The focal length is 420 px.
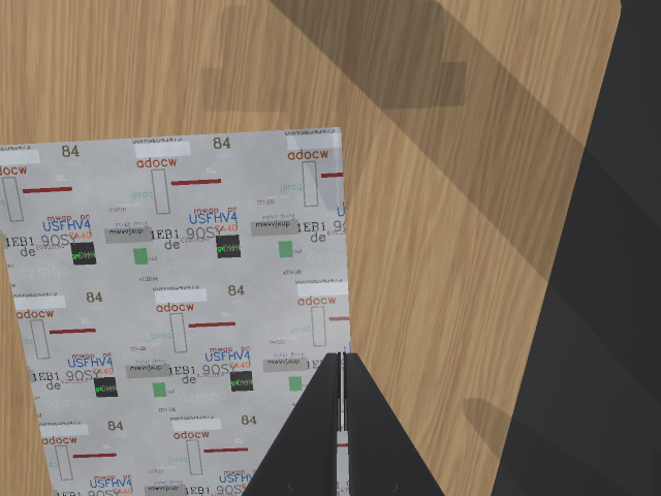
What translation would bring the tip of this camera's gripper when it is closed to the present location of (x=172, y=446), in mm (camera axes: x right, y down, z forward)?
(-110, 91, 130)

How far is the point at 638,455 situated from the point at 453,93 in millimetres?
269

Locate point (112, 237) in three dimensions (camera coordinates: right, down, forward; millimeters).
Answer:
(-133, -7, 257)

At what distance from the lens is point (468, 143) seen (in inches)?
9.65

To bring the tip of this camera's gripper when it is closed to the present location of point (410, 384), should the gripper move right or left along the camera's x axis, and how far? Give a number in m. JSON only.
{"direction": "right", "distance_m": 0.048}

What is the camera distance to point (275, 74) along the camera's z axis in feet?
0.783

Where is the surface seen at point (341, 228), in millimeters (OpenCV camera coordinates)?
(7, -12, 255)

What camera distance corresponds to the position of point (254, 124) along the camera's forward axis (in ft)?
0.800

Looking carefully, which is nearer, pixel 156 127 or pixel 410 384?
pixel 156 127

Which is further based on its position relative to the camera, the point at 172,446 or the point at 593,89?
the point at 172,446

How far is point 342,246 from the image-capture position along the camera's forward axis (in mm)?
257

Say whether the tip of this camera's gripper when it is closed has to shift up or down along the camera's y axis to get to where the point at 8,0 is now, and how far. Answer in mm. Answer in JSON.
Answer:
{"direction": "up", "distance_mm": 179}

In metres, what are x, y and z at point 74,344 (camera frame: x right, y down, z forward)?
(-0.164, 0.062, 0.270)

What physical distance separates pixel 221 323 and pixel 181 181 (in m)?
0.091

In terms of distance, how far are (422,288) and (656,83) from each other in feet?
0.575

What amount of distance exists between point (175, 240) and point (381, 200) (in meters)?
0.127

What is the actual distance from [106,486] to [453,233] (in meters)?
0.288

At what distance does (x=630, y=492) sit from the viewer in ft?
0.948

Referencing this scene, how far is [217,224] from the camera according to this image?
0.255m

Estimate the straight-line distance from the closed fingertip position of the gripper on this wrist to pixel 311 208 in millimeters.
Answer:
120

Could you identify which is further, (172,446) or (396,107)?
(172,446)

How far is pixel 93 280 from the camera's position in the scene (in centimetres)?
26.2

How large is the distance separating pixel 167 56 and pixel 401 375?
237 millimetres

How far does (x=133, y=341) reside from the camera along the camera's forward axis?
270mm

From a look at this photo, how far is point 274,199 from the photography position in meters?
0.252
